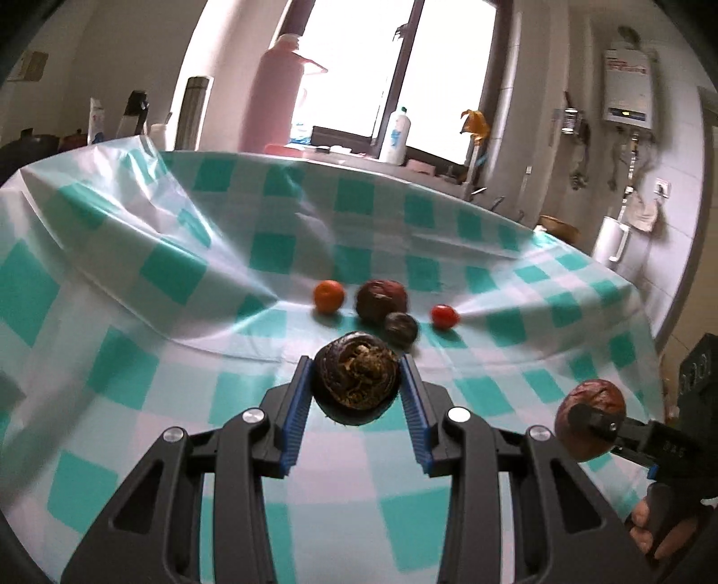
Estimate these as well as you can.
(1) Suppose the orange tangerine at [329, 296] were placed in the pink flask at [278, 94]'s spot. Would it appear smaller in the camera image than it does now?
Options: no | yes
Solution: yes
(2) In the camera view, does sliding the pink flask at [278, 94] toward the white bottle at [395, 134] mean moving it left or right?
Options: left | right
Solution: right
(3) In a list sorted by increasing x-coordinate, would an object exactly at the image centre come after or before the green-and-white checked plastic cloth at [179, 269]?
Options: after | before
Solution: after
(4) With equal real widths, which would appear narrower in the image: the small dark fruit at [401, 328] or the steel flask at [194, 112]?
Options: the steel flask | the small dark fruit
Solution: the steel flask
(5) If arms enter from the left and right edges of the photo and the nearer arm always does the grasp, should the right arm take the steel flask at [194, 112]?
Options: no | yes
Solution: no
(6) With equal real widths, which would appear wider in the image: the dark brown round fruit at [356, 377] or the steel flask at [194, 112]?
Options: the dark brown round fruit | the steel flask
Solution: the dark brown round fruit
